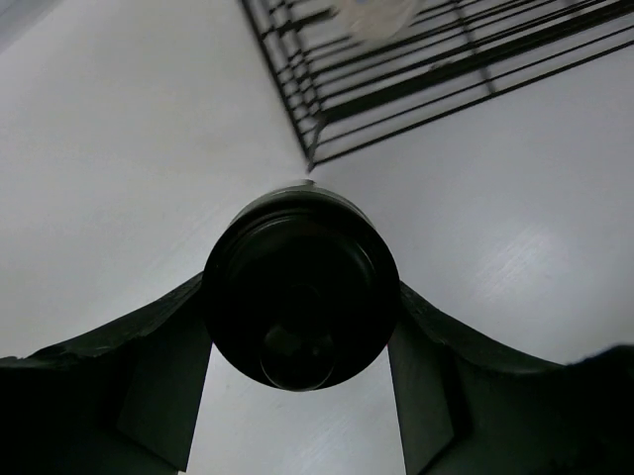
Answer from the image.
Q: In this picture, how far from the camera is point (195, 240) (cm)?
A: Around 39.1 cm
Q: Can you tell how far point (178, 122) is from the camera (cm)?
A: Around 39.4 cm
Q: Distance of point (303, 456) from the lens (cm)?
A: Around 39.4 cm
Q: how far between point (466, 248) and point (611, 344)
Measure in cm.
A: Around 19.8 cm
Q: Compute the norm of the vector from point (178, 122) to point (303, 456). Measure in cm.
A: Around 36.4 cm
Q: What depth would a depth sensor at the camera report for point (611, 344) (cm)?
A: Around 42.6 cm
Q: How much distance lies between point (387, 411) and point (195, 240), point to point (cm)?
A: Around 26.4 cm
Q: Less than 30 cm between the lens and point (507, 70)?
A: No
